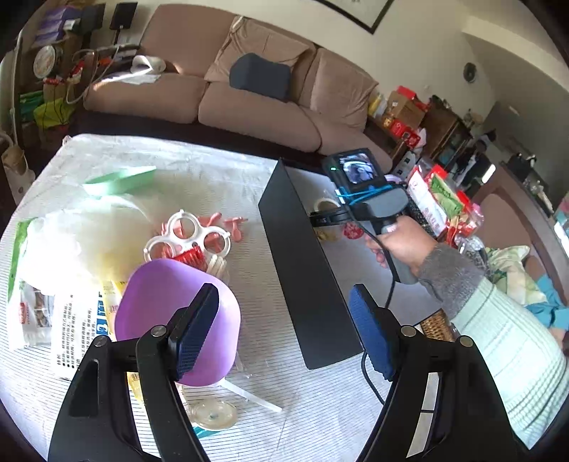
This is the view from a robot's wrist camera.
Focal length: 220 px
The green scoop at column 121, row 178 appears at a camera distance of 244 millimeters.
Measured from the camera, the farther of point column 113, row 161 and point column 376, row 70 is point column 376, row 70.
The camera sees point column 179, row 139 at a depth of 844 millimeters.
The camera is separated from point column 146, row 141 by 415 millimeters.
The depth of the purple bowl at column 160, row 293 is 205 millimeters.
Looking through the camera, point column 142, row 299 is about 187 millimeters away.
Point column 264, row 98 appears at a camera distance of 1060 millimeters.
